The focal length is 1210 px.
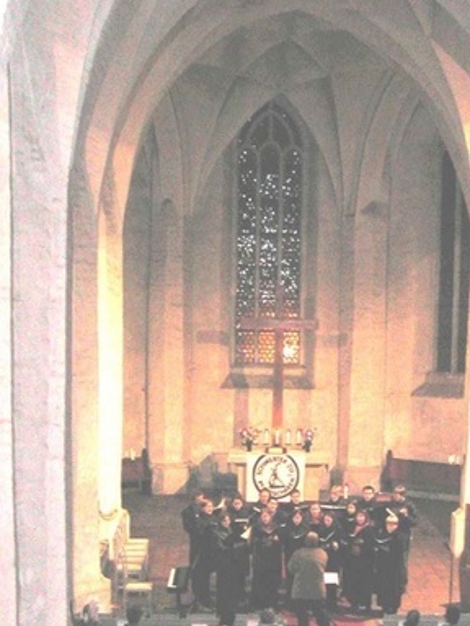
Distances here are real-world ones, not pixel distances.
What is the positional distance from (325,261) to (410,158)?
327cm

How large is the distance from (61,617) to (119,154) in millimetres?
11577

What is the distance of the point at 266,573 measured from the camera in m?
18.6

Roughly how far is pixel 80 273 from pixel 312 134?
41.7 ft

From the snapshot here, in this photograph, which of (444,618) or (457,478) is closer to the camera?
(444,618)

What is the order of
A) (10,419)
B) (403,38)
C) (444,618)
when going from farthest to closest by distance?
(403,38) → (444,618) → (10,419)

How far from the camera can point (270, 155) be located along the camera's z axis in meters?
30.5

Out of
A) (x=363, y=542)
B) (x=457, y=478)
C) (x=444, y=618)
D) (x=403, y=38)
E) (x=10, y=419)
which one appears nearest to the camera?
(x=10, y=419)

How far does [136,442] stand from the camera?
2996 cm

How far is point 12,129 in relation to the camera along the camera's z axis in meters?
12.4

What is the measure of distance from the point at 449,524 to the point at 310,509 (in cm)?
799

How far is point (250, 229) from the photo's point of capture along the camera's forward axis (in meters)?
30.7

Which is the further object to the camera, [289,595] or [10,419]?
[289,595]

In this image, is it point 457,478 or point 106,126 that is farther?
point 457,478

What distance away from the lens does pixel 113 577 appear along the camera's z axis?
1982cm

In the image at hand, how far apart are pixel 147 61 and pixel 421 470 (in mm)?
13869

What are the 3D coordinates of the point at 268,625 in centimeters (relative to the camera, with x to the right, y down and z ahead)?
(41, 391, 1488)

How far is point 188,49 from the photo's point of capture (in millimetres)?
22743

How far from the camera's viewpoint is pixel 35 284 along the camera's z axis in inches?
502

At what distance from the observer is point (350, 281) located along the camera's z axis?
2972cm

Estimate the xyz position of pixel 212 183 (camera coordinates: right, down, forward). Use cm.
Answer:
(-53, -320, 3033)

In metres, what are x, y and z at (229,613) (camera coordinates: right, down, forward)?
(-0.09, 4.47, 17.71)

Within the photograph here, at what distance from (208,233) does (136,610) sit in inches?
637
